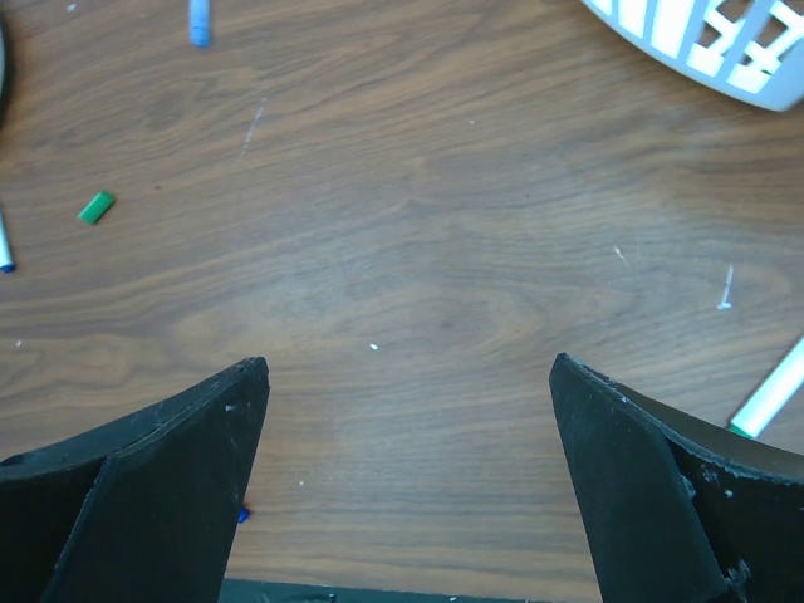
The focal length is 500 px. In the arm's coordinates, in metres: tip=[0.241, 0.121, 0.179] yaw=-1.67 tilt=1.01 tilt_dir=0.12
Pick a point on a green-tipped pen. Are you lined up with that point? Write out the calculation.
Green-tipped pen: pixel (766, 396)
Going straight down, the gripper lands at: (501, 362)
Offset right in the image ≈ 0.140 m
Offset up in the image ≈ -0.018 m
Image right, in the arm's axes = (cos(yaw), sin(yaw)) = (cos(-1.67), sin(-1.67)) = (-0.099, -0.995)
Image up, in the arm's axes = (-sin(yaw), cos(yaw)) = (0.995, -0.099)
Move = offset right × image right + offset up × image up = 0.140 × (-0.099, -0.995) + (-0.018) × (0.995, -0.099) = (-0.032, -0.138) m
Target = tip + move = (0.241, 0.121) + (-0.032, -0.138) = (0.209, -0.017) m
Length of the move = √((-0.032)² + (-0.138)²) = 0.142 m
Lined up (within 0.02 m)? 0.142 ≥ 0.02, so no
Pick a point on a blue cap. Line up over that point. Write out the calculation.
Blue cap: pixel (199, 23)
Going straight down, the gripper lands at: (501, 362)
Offset right in the image ≈ -0.227 m
Offset up in the image ≈ 0.265 m
Image right, in the arm's axes = (cos(yaw), sin(yaw)) = (cos(-1.67), sin(-1.67)) = (-0.099, -0.995)
Image up, in the arm's axes = (-sin(yaw), cos(yaw)) = (0.995, -0.099)
Move = offset right × image right + offset up × image up = -0.227 × (-0.099, -0.995) + 0.265 × (0.995, -0.099) = (0.286, 0.200) m
Target = tip + move = (0.241, 0.121) + (0.286, 0.200) = (0.527, 0.321) m
Length of the move = √(0.286² + 0.200²) = 0.349 m
Lined up before the move (within 0.02 m)? 0.349 ≥ 0.02, so no
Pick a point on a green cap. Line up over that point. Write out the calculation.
Green cap: pixel (96, 207)
Going straight down, the gripper lands at: (501, 362)
Offset right in the image ≈ -0.335 m
Offset up in the image ≈ 0.129 m
Image right, in the arm's axes = (cos(yaw), sin(yaw)) = (cos(-1.67), sin(-1.67)) = (-0.099, -0.995)
Image up, in the arm's axes = (-sin(yaw), cos(yaw)) = (0.995, -0.099)
Move = offset right × image right + offset up × image up = -0.335 × (-0.099, -0.995) + 0.129 × (0.995, -0.099) = (0.162, 0.321) m
Target = tip + move = (0.241, 0.121) + (0.162, 0.321) = (0.403, 0.442) m
Length of the move = √(0.162² + 0.321²) = 0.360 m
Lined up before the move (within 0.02 m)? 0.360 ≥ 0.02, so no
